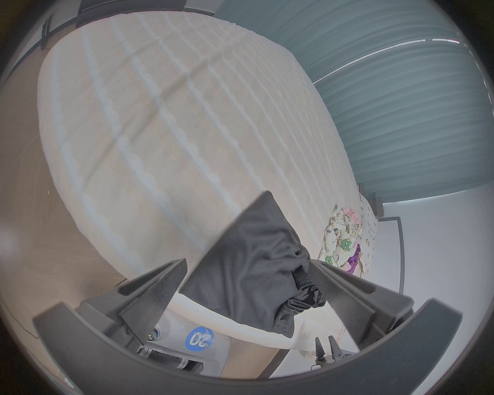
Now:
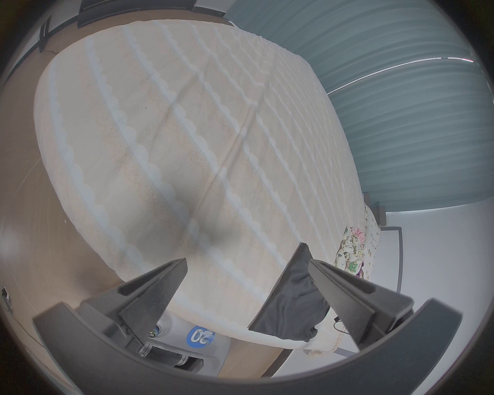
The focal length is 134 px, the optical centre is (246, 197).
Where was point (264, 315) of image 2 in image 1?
[200, 273]
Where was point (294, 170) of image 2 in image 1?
[252, 116]
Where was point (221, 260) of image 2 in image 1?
[139, 172]
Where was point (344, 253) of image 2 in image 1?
[334, 230]
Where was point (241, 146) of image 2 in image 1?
[186, 83]
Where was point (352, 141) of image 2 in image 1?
[342, 129]
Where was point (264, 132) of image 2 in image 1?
[216, 79]
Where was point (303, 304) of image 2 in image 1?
[273, 277]
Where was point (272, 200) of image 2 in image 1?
[217, 131]
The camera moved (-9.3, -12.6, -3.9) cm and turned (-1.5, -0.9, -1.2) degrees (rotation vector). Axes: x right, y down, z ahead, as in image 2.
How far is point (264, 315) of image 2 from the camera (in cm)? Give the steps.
Same point in image 1: (200, 273)
Lens distortion: too large to triangulate
Depth by eye ~ 19.8 cm
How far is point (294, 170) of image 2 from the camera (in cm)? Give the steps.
Same point in image 1: (252, 116)
Lens distortion: too large to triangulate
Depth by eye ~ 30.8 cm
